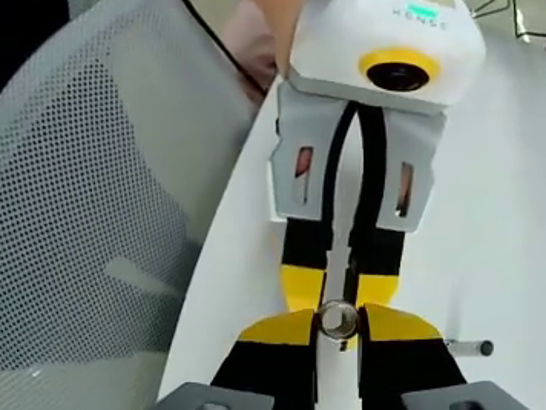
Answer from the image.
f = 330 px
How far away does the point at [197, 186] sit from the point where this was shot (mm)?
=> The point at [197, 186] sits about 283 millimetres away.
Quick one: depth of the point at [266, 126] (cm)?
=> 30.8 centimetres.
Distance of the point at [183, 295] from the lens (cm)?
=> It's roughly 28.5 centimetres from the lens.
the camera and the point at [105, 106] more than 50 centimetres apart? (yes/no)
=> No
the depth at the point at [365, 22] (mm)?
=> It's 82 millimetres away.
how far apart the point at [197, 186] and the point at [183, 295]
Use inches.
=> Looks like 3.9 inches.
